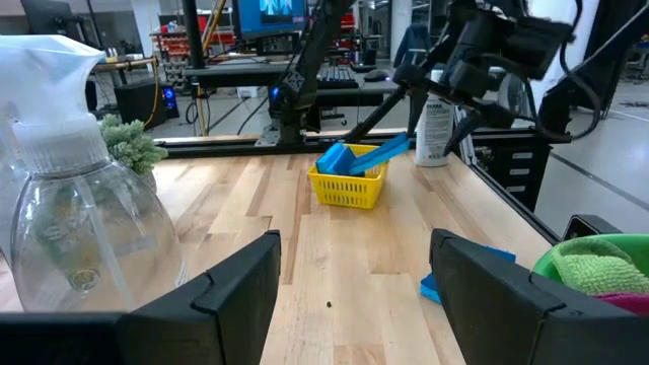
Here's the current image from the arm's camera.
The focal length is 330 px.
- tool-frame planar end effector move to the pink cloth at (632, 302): right: 11.8 centimeters, then down: 3.7 centimeters
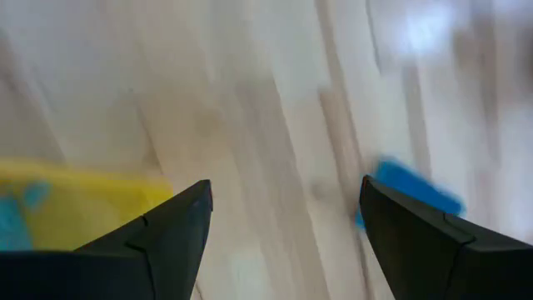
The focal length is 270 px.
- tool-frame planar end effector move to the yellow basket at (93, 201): left: 11.3 centimeters, then down: 3.0 centimeters
